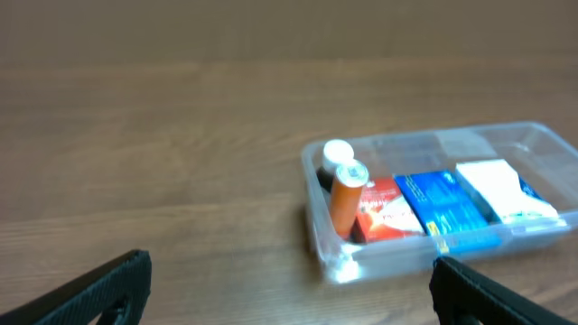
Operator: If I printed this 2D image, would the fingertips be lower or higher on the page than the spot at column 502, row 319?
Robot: higher
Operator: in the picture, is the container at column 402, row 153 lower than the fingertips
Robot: no
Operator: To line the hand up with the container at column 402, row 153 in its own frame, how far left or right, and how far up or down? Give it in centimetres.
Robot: 13.7 centimetres right / 7.5 centimetres down
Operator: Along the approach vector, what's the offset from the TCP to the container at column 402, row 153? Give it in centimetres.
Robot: 25.6 centimetres
